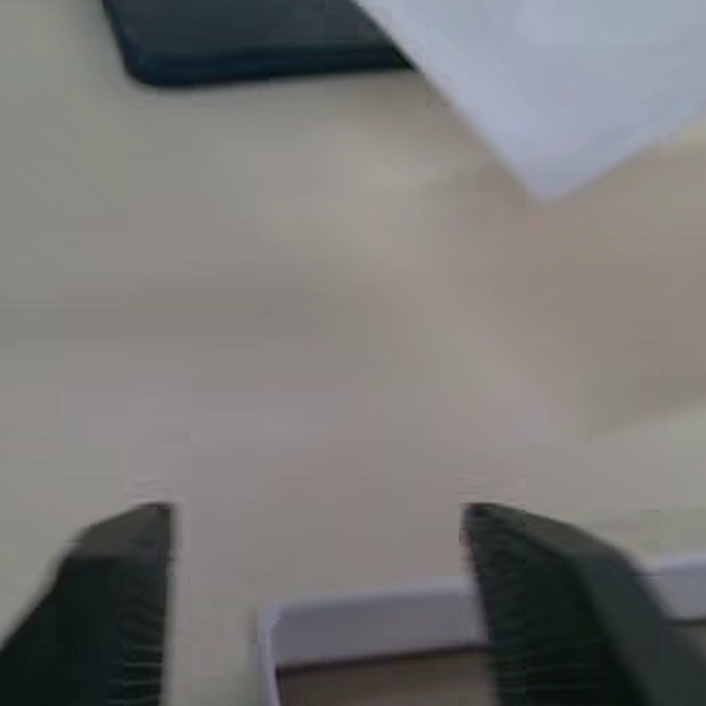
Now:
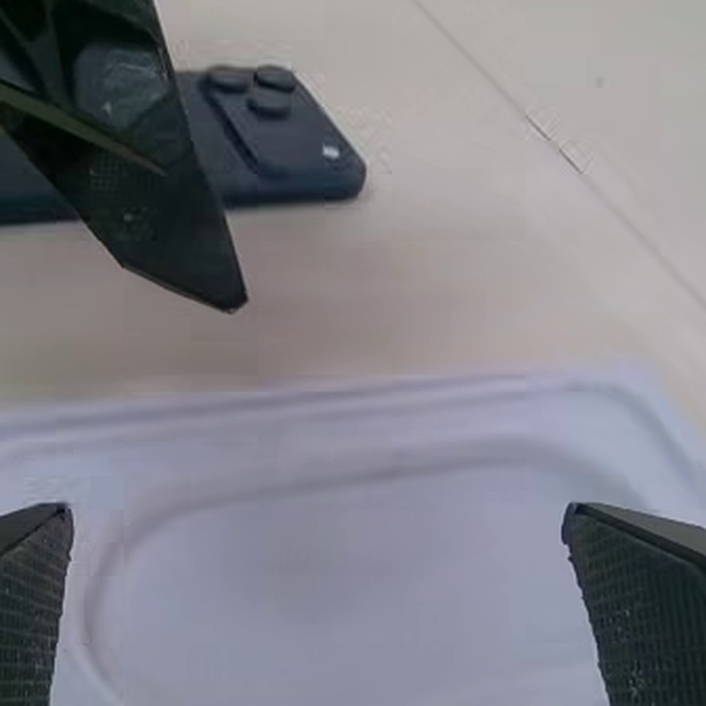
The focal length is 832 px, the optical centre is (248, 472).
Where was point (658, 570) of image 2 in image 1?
on the gripper
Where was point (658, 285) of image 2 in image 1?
out of view
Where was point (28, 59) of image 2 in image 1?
out of view
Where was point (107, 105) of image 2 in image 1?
out of view
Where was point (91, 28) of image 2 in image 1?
out of view
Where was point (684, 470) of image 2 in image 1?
out of view
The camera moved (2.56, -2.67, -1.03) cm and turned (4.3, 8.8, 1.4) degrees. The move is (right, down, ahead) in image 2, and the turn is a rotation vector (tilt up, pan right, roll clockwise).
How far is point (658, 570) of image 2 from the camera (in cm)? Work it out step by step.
Match in image 1: it moves with the camera, so can't triangulate
Depth ≈ 8.0 cm
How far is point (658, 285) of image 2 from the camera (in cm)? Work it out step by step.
Match in image 1: out of view, so can't triangulate
Depth ≈ 30.7 cm
